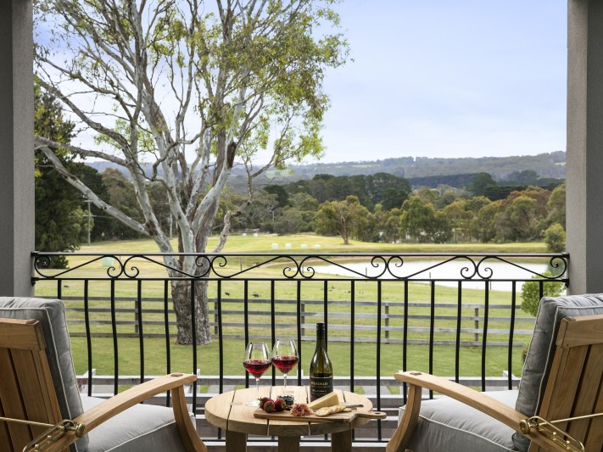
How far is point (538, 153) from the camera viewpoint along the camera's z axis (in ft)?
62.3

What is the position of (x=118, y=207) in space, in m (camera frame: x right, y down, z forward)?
(-4.42, -0.45, 15.09)

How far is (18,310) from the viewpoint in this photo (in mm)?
1675

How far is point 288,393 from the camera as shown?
7.11 ft

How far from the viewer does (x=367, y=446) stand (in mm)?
2919

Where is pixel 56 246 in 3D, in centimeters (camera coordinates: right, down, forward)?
(-636, 53, 1626)

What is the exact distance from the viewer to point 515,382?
14.0 m

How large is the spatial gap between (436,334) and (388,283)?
7.96ft

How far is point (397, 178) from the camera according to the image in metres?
16.7

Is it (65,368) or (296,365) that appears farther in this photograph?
(296,365)

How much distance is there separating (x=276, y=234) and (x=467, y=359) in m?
7.00

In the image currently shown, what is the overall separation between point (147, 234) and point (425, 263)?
765 cm

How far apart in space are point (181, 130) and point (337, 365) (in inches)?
296

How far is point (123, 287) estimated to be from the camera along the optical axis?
18532 millimetres

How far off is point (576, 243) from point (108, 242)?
14.2 metres

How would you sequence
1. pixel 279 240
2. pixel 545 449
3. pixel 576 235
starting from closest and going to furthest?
pixel 545 449 < pixel 576 235 < pixel 279 240

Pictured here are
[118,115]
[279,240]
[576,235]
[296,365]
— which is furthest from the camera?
[279,240]

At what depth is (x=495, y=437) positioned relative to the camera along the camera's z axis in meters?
1.92

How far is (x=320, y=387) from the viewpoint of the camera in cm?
207

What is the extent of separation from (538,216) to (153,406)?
15.9 m

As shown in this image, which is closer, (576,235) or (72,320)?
(576,235)

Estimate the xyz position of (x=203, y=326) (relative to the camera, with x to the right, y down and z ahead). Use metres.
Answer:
(-2.35, 2.41, 14.95)
